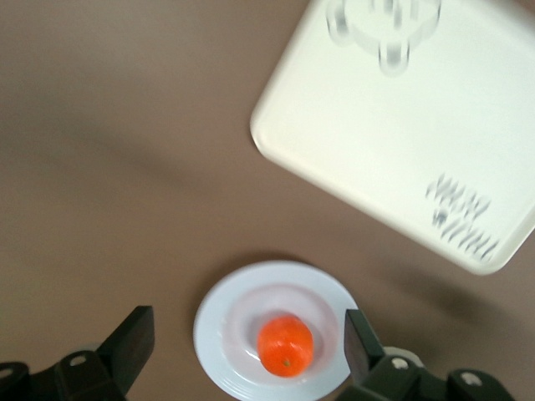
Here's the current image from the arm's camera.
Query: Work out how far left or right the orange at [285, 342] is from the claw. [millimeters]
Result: right by 29 mm
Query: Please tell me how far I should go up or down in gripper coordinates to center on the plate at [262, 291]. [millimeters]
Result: down by 77 mm
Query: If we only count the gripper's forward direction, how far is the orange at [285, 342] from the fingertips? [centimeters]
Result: 23.2 cm
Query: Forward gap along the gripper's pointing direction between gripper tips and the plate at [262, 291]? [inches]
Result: 10.1 in
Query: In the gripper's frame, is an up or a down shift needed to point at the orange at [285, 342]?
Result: down
